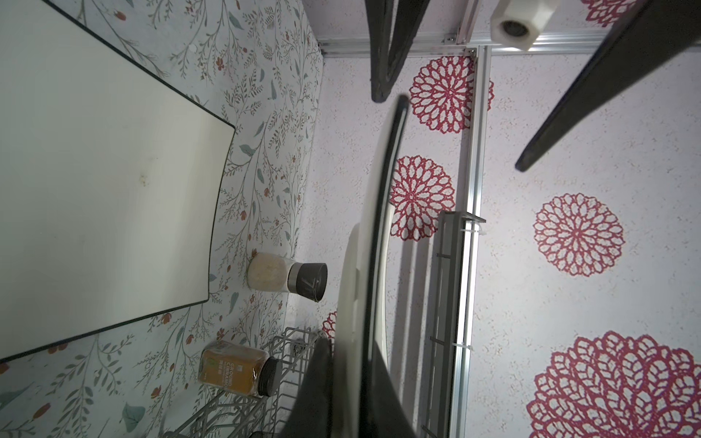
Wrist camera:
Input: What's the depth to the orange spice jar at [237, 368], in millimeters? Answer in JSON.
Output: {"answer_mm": 326}
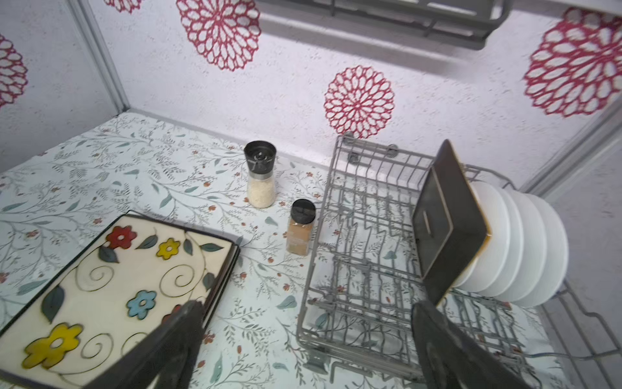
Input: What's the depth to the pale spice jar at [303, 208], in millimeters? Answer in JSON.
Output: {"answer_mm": 365}
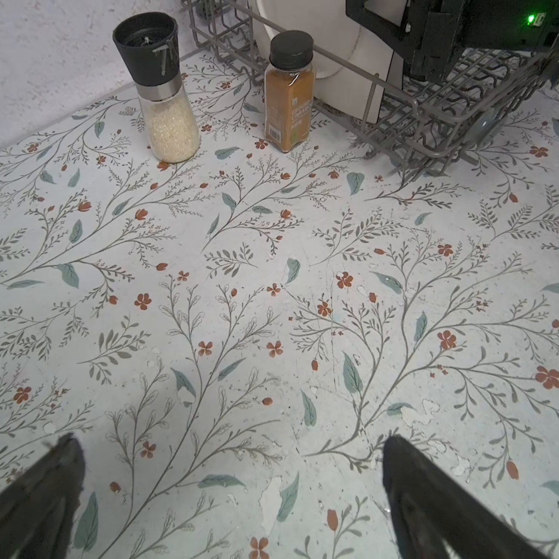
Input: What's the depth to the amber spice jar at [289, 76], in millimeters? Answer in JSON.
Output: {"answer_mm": 314}
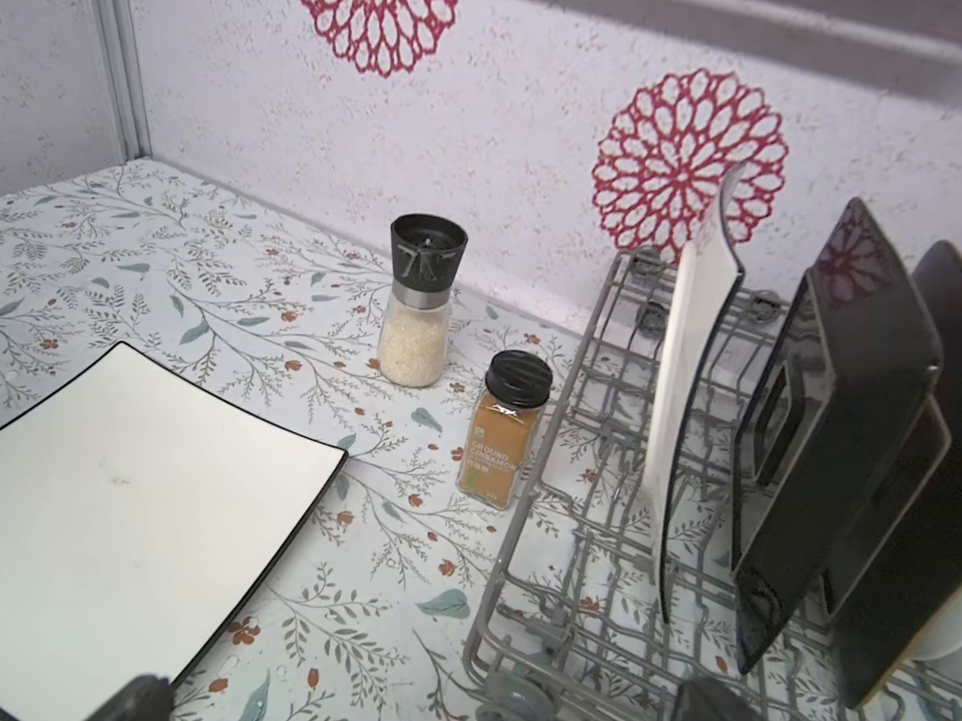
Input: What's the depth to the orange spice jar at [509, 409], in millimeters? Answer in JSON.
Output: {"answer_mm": 342}
